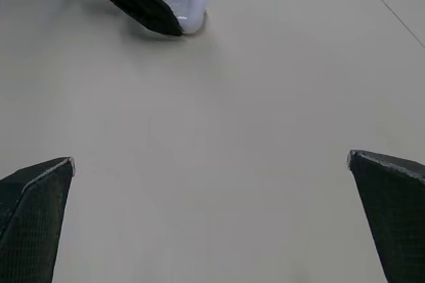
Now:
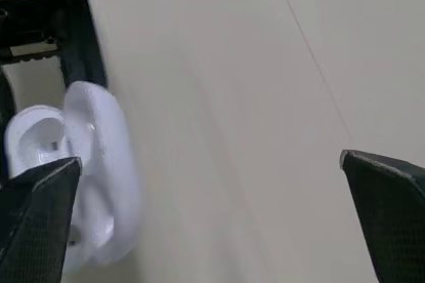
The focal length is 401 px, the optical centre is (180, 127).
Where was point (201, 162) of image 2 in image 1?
hidden
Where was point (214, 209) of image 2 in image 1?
hidden
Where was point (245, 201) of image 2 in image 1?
out of view
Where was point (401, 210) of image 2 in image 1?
on the gripper
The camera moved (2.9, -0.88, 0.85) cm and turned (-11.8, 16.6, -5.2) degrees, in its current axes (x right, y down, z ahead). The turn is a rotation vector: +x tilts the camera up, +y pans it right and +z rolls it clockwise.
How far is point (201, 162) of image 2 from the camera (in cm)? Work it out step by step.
Match in image 1: hidden, so can't triangulate
Estimated depth ~ 27.4 cm
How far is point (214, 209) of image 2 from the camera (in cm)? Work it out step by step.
Match in image 1: hidden, so can't triangulate
Estimated depth ~ 26.1 cm
